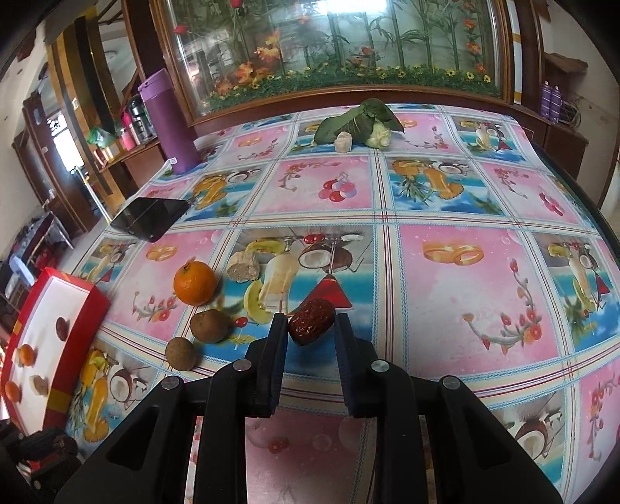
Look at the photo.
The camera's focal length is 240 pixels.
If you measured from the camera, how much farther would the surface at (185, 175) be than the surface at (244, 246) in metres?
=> Roughly 0.182 metres
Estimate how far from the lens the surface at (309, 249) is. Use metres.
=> Roughly 0.193 metres
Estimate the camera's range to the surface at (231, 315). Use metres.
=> Roughly 0.163 metres
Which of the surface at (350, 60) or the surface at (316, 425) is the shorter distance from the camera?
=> The surface at (316, 425)
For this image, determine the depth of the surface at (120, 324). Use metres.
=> Roughly 0.174 metres
